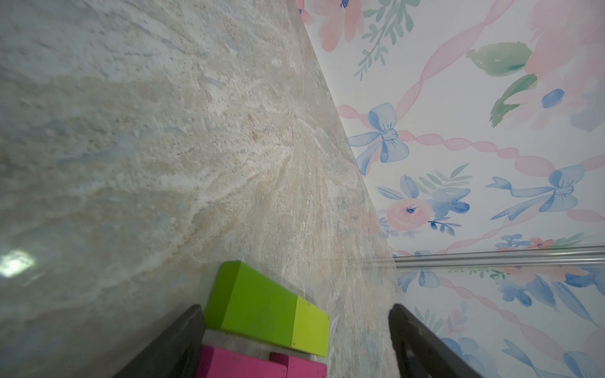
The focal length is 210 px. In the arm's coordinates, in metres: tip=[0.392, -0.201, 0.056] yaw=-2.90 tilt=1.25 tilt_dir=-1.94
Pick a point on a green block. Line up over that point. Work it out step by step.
Green block: at (267, 314)
Spot straight below the gripper: (249, 310)
Error right in the image ≈ 0.014 m
Error up in the image ≈ -0.002 m
Image right, in the arm's axes = (cos(yaw), sin(yaw)) = (cos(-2.90), sin(-2.90)) = (-0.971, -0.239)
Image up, in the arm's axes = (-sin(yaw), cos(yaw)) = (0.239, -0.971)
Move = error right * image right + error up * image up = 0.014 * (-0.971, -0.239) + (-0.002) * (0.239, -0.971) = (-0.014, -0.001) m
Target = tip + move = (0.392, -0.201) + (-0.014, -0.001) = (0.378, -0.202) m
Distance to move = sqrt((-0.014)^2 + (-0.001)^2) = 0.014 m
Already lined up (within 0.02 m)? 0.014 < 0.02, so yes
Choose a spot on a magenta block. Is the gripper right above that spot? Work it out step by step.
Magenta block: at (255, 363)
Spot straight below the gripper: (249, 310)
Error right in the image ≈ 0.007 m
Error up in the image ≈ -0.022 m
Image right, in the arm's axes = (cos(yaw), sin(yaw)) = (cos(-2.90), sin(-2.90)) = (-0.971, -0.239)
Image up, in the arm's axes = (-sin(yaw), cos(yaw)) = (0.239, -0.971)
Move = error right * image right + error up * image up = 0.007 * (-0.971, -0.239) + (-0.022) * (0.239, -0.971) = (-0.012, 0.020) m
Target = tip + move = (0.392, -0.201) + (-0.012, 0.020) = (0.380, -0.181) m
Distance to move = sqrt((-0.012)^2 + 0.020^2) = 0.023 m
Lined up (within 0.02 m)? 0.023 >= 0.02, so no
